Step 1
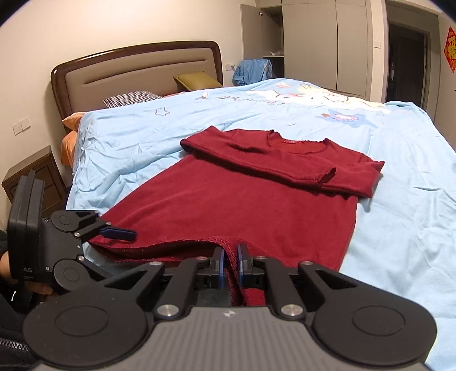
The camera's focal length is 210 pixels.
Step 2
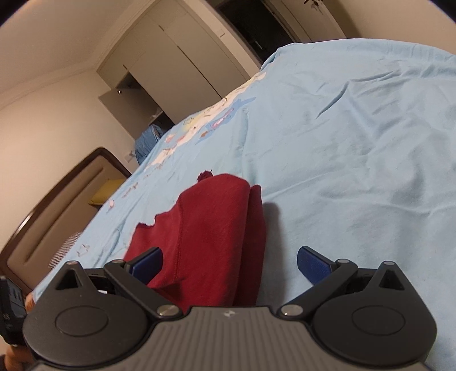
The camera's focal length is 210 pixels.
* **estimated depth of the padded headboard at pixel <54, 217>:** 140 cm
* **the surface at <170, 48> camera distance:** 228 cm
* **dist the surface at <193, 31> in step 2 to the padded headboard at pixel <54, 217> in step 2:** 270 cm
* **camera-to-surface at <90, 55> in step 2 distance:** 230 cm
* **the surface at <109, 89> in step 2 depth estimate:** 269 cm
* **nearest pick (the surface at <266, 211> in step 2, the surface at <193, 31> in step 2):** the surface at <266, 211> in step 2
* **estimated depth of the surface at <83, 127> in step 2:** 217 cm
